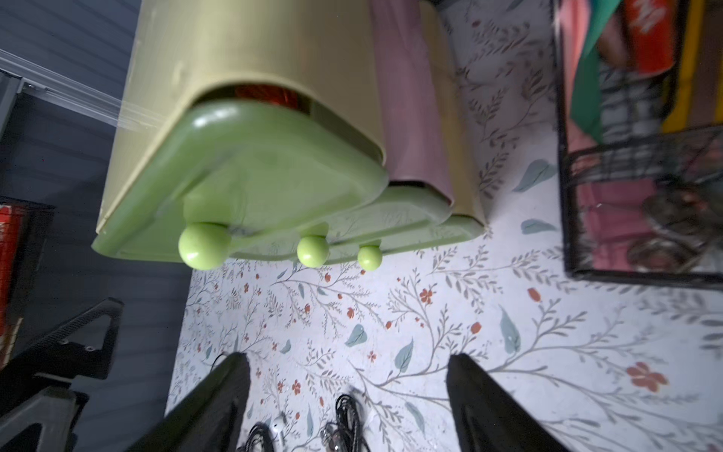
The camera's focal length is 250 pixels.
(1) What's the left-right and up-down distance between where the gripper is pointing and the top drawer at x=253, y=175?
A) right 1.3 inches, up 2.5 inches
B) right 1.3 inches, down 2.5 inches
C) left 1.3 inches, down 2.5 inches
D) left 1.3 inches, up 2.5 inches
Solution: D) left 1.3 inches, up 2.5 inches
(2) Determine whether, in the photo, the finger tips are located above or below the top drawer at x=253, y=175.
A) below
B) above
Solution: A) below
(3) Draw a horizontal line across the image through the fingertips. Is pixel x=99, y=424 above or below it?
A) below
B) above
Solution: A) below
